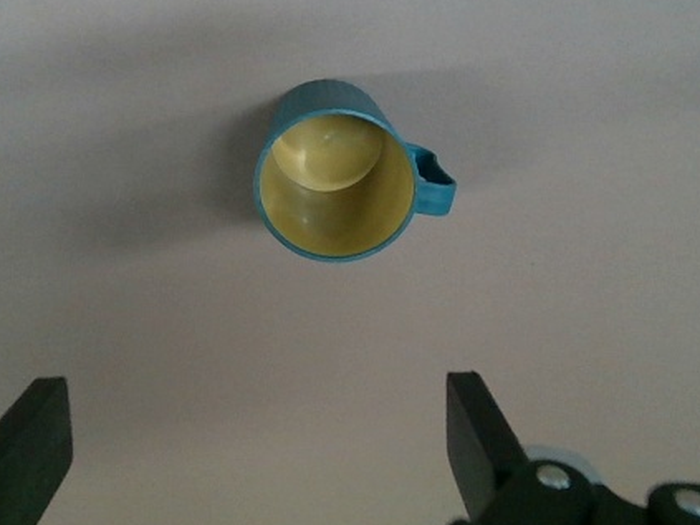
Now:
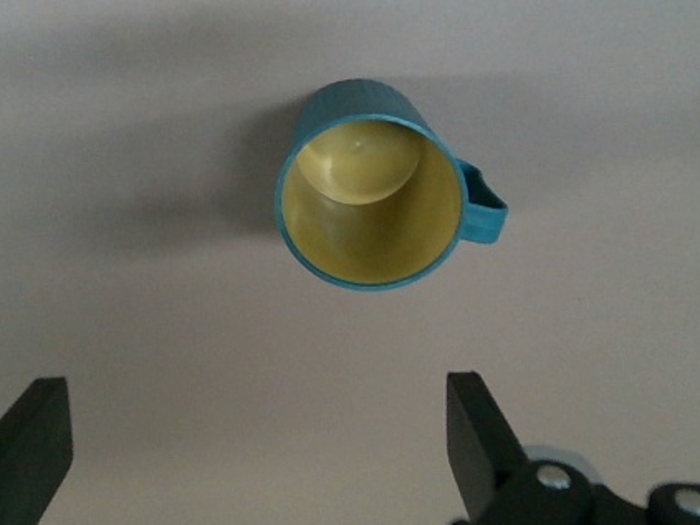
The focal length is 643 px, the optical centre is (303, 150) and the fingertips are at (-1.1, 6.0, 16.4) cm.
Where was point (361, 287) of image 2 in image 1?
[334, 259]
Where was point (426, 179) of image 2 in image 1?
[387, 165]
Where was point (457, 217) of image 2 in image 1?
[411, 195]
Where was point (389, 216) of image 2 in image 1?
[357, 199]
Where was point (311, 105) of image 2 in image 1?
[283, 104]
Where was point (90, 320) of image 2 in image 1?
[91, 313]
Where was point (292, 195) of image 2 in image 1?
[269, 184]
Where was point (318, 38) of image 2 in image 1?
[287, 45]
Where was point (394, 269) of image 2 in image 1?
[362, 242]
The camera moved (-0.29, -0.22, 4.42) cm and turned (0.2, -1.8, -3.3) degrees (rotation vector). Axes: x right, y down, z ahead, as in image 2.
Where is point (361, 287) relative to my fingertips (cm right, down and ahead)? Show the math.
Match in image 1: (334, 259)
Lens distortion: small
Corrected for the turn = (334, 259) rotated by (-0.2, 1.8, 3.3) degrees = (348, 264)
Disparity in y = 264 - 287 = -23 px
Pixels from centre = 264 - 150 = 114 px
Depth = (focal length · move down - pixels from centre · move ahead) / disparity = (643 · (-0.22) - 114 · 4.42) / (-23) = (-141.46 - 503.88) / (-23) = -645.34 / (-23) = 28.1 cm
Right of the camera = (x - centre x) · depth / focal length = (361 - 303) · 28.1 / 643 = 2.5 cm
Down from the camera = (y - centre y) · depth / focal length = (287 - 150) · 28.1 / 643 = 6.0 cm
From the fingertips = (right, down, depth) - fingertips = (2.5, 6.0, 28.1) - (-1.1, 6.0, 16.4) = (3.6, 0.0, 11.7) cm
Between the fingers? no
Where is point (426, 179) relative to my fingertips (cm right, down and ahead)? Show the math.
Match in image 1: (387, 165)
Lens distortion: small
Corrected for the turn = (387, 165) rotated by (-0.2, 1.8, 3.3) degrees = (407, 173)
Disparity in x = 407 - 426 = -19 px
Pixels from centre = 407 - 303 = 104 px
Depth = (focal length · move right - pixels from centre · move ahead) / disparity = (643 · (-0.29) - 104 · 4.42) / (-19) = (-186.47 - 459.68) / (-19) = -646.15 / (-19) = 34.0 cm
Right of the camera = (x - centre x) · depth / focal length = (426 - 303) · 34.0 / 643 = 6.5 cm
Down from the camera = (y - centre y) · depth / focal length = (179 - 150) · 34.0 / 643 = 1.5 cm
From the fingertips = (right, down, depth) - fingertips = (6.5, 1.5, 34.0) - (-1.1, 6.0, 16.4) = (7.6, -4.5, 17.6) cm
Between the fingers? no
